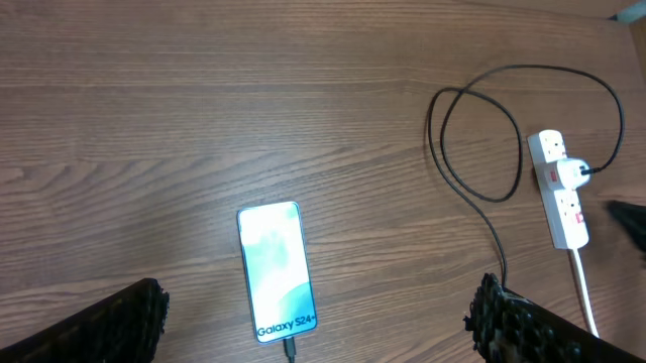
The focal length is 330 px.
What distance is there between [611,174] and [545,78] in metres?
0.243

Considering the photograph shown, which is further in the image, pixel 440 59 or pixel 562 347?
pixel 440 59

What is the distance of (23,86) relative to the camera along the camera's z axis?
0.350 meters

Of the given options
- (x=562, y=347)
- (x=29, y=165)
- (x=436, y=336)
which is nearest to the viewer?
(x=562, y=347)

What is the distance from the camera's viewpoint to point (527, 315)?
0.245 feet

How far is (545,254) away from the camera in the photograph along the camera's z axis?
56.5 cm

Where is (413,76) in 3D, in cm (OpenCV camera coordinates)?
(14.5, -17.2, 52.8)

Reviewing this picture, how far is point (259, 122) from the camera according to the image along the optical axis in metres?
0.430

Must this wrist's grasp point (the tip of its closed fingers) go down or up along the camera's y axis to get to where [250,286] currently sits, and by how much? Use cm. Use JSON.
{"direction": "down", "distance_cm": 9.0}

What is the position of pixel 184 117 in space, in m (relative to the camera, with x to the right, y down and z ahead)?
(-0.170, -0.080, 0.399)

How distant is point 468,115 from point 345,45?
240mm

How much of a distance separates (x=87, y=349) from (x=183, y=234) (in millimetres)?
332

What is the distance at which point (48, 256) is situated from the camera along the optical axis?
13.08 inches

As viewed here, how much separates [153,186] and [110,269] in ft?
0.326

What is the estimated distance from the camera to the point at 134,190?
36.8 cm

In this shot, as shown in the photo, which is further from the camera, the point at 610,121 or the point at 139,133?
the point at 610,121

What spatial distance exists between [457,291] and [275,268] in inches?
11.16

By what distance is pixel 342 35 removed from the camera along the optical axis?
19.54 inches

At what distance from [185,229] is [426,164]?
354 millimetres

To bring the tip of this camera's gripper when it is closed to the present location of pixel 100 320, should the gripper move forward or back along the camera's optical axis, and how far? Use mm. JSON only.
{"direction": "back", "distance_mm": 25}

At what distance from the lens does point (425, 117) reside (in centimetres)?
52.3

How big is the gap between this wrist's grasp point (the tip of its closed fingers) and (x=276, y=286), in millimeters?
319

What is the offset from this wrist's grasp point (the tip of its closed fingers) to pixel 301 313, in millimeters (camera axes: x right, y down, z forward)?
(-26, 126, 303)

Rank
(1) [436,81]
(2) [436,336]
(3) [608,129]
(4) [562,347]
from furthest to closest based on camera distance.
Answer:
(3) [608,129] → (1) [436,81] → (2) [436,336] → (4) [562,347]

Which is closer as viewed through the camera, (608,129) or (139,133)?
(139,133)

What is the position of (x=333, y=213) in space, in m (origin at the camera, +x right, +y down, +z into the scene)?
(0.014, 0.042, 0.444)

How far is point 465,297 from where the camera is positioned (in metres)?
0.495
